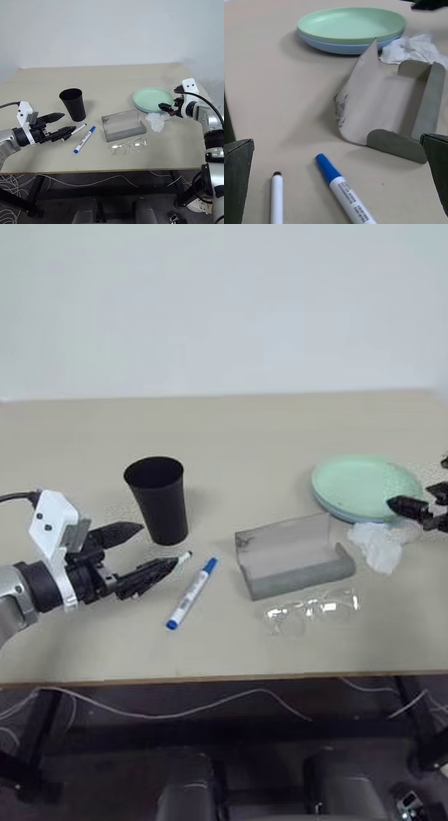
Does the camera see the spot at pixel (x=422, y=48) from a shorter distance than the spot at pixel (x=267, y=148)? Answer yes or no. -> No.
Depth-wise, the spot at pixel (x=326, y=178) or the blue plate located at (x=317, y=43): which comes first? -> The spot at pixel (x=326, y=178).
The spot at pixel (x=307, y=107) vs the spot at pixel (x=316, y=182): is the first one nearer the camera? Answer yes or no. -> No.
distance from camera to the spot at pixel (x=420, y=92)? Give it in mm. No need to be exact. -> 292 mm.
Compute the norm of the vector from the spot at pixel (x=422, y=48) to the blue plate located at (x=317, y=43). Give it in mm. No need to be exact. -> 152 mm.
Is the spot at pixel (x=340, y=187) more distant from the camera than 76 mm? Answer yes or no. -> Yes.
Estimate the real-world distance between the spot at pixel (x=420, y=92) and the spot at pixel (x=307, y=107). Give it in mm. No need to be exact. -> 130 mm.
